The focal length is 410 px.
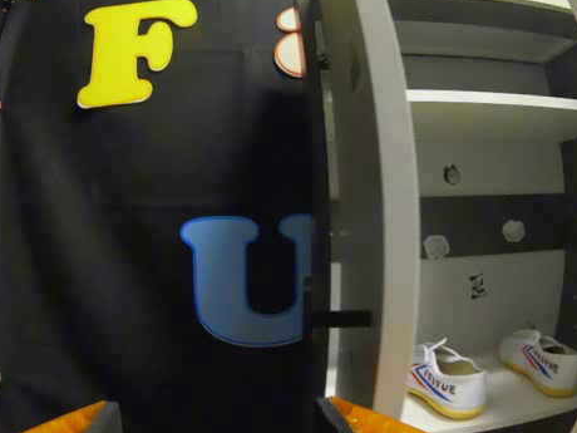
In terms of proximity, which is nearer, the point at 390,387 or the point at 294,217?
the point at 390,387

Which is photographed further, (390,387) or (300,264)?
(300,264)

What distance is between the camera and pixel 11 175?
80.1cm

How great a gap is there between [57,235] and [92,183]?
166 mm

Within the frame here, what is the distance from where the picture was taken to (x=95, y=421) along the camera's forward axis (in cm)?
11.0

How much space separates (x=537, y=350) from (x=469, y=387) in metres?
0.16

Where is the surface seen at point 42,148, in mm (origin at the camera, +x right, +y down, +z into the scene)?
(-585, -190, 819)

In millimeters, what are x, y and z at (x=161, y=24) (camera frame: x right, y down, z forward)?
(-296, -551, 862)

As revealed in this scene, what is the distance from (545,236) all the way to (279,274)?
0.58m

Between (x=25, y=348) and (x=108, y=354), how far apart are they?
22.1cm

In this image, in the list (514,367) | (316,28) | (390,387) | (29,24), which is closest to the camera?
(390,387)

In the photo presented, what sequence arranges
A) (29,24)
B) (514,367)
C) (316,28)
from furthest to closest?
(29,24)
(514,367)
(316,28)

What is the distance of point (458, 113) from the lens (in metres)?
0.50

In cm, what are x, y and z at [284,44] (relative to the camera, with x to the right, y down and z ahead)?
(0.5, -46.1, 87.5)

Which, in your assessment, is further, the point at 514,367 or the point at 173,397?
the point at 173,397

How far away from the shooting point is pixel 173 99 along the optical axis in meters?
0.87

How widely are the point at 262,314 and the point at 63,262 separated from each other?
491mm

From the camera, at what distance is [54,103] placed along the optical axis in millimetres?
836

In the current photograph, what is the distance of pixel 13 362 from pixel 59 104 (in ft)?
2.48

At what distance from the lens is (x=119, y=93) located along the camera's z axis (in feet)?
2.79

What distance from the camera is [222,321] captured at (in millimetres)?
874

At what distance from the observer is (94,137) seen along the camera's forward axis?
848 mm

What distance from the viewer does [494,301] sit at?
692mm
